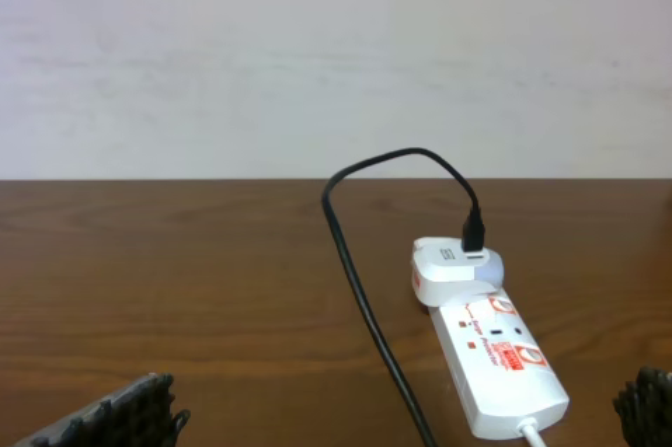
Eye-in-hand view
Relative to the hand, does the white adapter at pixel (512, 394) fall on the left or right?
Options: right | left

right

